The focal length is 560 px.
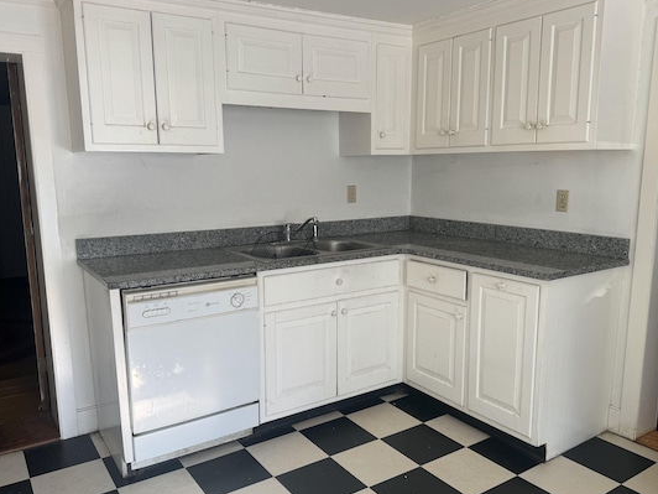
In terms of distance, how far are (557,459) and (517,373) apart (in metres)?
0.43

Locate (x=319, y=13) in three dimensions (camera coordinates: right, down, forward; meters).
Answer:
(-0.05, -1.19, 2.86)

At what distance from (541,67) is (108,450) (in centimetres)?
266

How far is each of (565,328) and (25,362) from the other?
329 cm

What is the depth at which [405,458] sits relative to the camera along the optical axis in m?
2.48

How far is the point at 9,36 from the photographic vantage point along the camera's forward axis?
7.95 feet

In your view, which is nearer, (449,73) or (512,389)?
(512,389)

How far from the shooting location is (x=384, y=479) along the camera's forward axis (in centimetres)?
232

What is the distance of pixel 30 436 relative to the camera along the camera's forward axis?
2.70 metres

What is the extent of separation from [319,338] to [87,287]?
1.14m

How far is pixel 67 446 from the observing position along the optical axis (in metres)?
2.63

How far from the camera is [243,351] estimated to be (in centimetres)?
251

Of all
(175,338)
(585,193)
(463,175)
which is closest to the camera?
(175,338)

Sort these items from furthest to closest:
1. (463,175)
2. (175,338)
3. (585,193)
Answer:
(463,175) > (585,193) > (175,338)

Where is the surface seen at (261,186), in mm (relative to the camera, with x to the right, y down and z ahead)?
(-381, -342, 3162)

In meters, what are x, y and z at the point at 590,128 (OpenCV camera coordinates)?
(1.12, -0.51, 2.39)

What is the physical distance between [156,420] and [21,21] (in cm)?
182

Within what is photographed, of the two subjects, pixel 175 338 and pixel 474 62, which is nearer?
pixel 175 338

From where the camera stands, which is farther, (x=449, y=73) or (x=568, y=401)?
(x=449, y=73)

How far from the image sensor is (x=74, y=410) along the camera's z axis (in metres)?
2.73

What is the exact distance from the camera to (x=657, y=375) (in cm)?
266

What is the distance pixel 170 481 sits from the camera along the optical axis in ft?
7.63

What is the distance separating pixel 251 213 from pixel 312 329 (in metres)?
0.81
